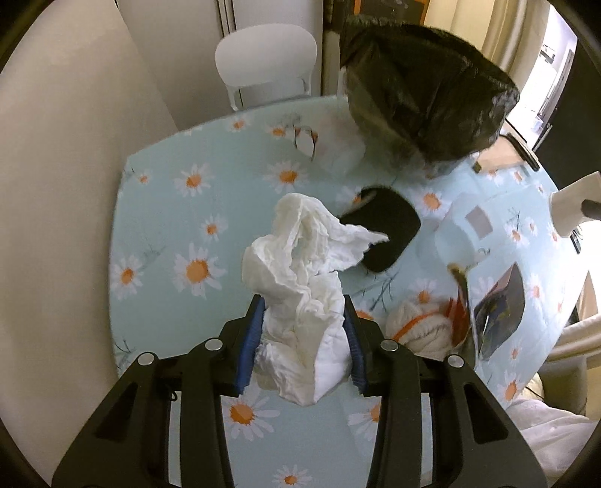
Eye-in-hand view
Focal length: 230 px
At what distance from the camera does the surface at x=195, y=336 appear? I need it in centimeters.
It's about 20 cm away.
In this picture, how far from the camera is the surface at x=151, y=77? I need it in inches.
The surface at x=151, y=77 sits about 21 in away.
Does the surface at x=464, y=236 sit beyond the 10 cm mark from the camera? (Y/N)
Y.
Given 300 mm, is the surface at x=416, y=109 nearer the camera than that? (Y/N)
Y.
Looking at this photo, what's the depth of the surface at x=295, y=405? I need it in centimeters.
It's 18 cm away.
